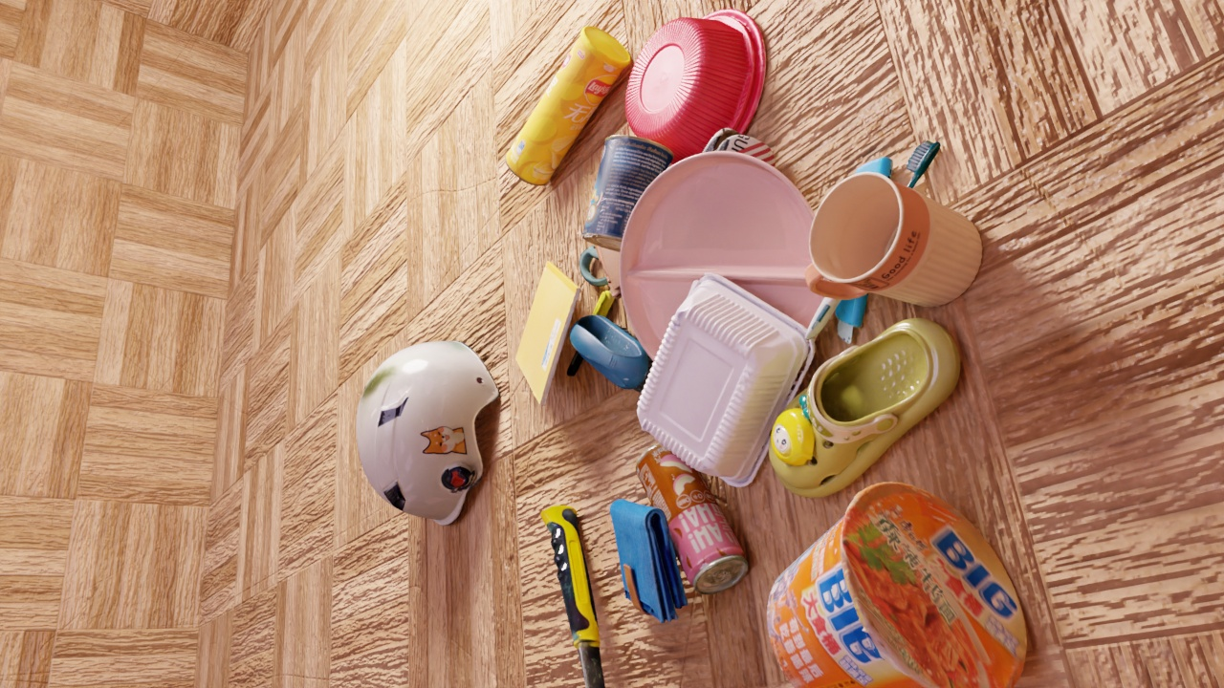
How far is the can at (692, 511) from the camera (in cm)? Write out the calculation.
Opposite edges: (653, 447), (724, 590)
Physical size across the view ≈ 15.3 cm
Apparent size = √((724 − 653)² + (590 − 447)²) = 160 px
Focal length ≈ 880 px
Distance = focal length × physical size ÷ apparent size = 880 × 15.3 ÷ 160 = 84.2 cm
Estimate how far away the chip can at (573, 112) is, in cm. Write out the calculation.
Opposite edges: (612, 35), (518, 177)
Physical size across the view ≈ 22.3 cm
Apparent size = √((612 − 518)² + (177 − 35)²) = 170 px
Distance = focal length × physical size ÷ apparent size = 880 × 22.3 ÷ 170 = 115.4 cm
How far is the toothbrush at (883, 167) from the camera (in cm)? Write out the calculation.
Opposite edges: (930, 140), (841, 339)
Physical size across the view ≈ 18.1 cm
Apparent size = √((930 − 841)² + (339 − 140)²) = 218 px
Distance = focal length × physical size ÷ apparent size = 880 × 18.1 ÷ 218 = 73.1 cm
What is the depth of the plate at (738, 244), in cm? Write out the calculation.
Opposite edges: (658, 176), (657, 359)
Physical size across the view ≈ 17.2 cm
Apparent size = √((658 − 657)² + (359 − 176)²) = 183 px
Distance = focal length × physical size ÷ apparent size = 880 × 17.2 ÷ 183 = 82.7 cm
